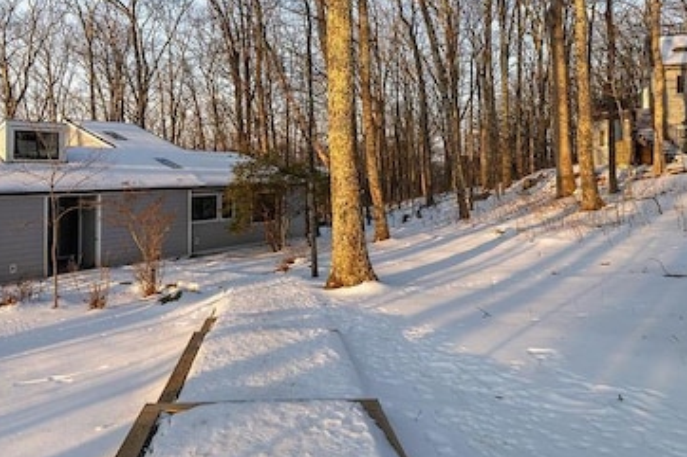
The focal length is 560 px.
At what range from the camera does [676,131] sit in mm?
27149

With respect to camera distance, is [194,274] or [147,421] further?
[194,274]

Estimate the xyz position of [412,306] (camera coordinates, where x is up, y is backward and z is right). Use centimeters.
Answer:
(-92, -722, 80)

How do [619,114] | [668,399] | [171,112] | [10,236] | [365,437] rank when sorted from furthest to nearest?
[171,112]
[619,114]
[10,236]
[668,399]
[365,437]

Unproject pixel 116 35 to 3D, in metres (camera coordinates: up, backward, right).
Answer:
(9.99, -26.96, -11.71)

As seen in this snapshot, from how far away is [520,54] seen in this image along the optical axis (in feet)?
91.8

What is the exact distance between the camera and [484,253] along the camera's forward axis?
10699mm

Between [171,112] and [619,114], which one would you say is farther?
[171,112]

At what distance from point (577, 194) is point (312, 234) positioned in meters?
8.95

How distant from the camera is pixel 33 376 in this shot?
4.99 metres

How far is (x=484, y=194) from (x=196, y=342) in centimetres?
1875

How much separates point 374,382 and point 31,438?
2535 millimetres

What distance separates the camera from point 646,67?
101ft

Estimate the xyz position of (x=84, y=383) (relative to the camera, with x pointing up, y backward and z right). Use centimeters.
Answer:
(-133, -476, -224)

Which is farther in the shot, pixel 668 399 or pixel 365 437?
pixel 668 399

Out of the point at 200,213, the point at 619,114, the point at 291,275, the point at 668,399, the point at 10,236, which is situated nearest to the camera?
the point at 668,399

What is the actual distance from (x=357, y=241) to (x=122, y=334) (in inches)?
138

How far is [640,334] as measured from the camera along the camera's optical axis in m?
5.62

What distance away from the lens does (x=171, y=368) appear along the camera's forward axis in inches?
202

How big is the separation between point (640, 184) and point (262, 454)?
15.8m

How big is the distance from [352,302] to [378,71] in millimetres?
22745

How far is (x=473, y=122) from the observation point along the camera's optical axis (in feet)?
116

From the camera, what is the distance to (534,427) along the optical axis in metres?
3.95
